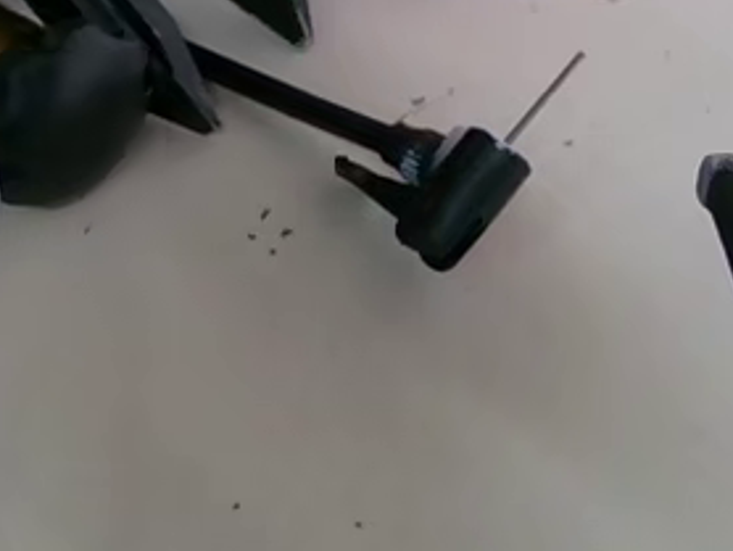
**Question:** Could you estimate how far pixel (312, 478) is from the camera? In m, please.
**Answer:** 0.200 m

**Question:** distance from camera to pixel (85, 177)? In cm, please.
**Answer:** 23.3 cm

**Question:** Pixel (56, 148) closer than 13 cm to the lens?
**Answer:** no

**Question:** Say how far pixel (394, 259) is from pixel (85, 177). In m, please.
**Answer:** 0.073 m

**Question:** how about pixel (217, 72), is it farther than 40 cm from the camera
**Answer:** no

